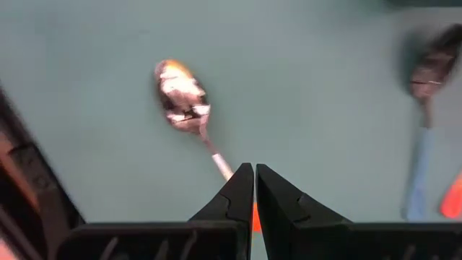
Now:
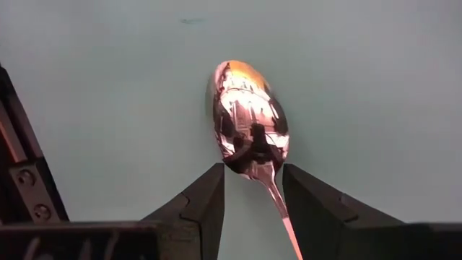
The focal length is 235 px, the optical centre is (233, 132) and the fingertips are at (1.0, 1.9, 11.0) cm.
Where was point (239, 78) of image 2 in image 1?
[173, 71]
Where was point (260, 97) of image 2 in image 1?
[189, 83]
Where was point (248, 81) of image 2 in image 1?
[179, 73]
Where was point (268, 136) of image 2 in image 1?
[197, 106]
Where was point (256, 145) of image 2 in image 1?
[189, 112]
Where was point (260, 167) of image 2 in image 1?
[190, 121]
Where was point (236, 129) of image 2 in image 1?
[175, 105]
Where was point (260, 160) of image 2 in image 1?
[191, 118]
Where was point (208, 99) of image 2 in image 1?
[152, 86]
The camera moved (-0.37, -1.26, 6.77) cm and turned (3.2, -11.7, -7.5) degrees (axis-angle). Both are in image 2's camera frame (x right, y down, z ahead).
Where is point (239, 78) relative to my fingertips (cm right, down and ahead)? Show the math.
In image 1: (173, 71)
Lens distortion: small
Without the rotation = (173, 71) rotated by (-3.2, 11.7, 7.5) degrees = (230, 82)
Disparity in x = 230 - 239 = -9 px, too small to triangulate
Estimated depth ≈ 9.8 cm
Right of the camera = (x - centre x) · depth / focal length = (239 - 233) · 9.8 / 235 = 0.3 cm
Down from the camera = (y - centre y) · depth / focal length = (78 - 132) · 9.8 / 235 = -2.3 cm
Offset = (right, down, depth) - fingertips = (0.3, -2.3, 9.8) - (1.0, 1.9, 11.0) = (-0.7, -4.2, -1.2) cm
If I closed now, would that point be between the fingertips? no
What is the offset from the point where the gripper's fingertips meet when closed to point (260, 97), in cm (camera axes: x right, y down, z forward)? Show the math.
In image 1: (189, 83)
Lens distortion: small
Without the rotation = (189, 83) rotated by (-3.2, 11.7, 7.5) degrees = (243, 95)
Disparity in x = 243 - 260 = -17 px
Pixels from centre = 243 - 233 = 10 px
Depth = (focal length · move right - pixels from centre · move ahead) / disparity = (235 · (-0.37) - 10 · 6.77) / (-17) = (-86.95 - 67.7) / (-17) = -154.65 / (-17) = 9.1 cm
Right of the camera = (x - centre x) · depth / focal length = (260 - 233) · 9.1 / 235 = 1.0 cm
Down from the camera = (y - centre y) · depth / focal length = (97 - 132) · 9.1 / 235 = -1.4 cm
Offset = (right, down, depth) - fingertips = (1.0, -1.4, 9.1) - (1.0, 1.9, 11.0) = (0.0, -3.3, -1.9) cm
If I closed now, would that point be between the fingertips? no
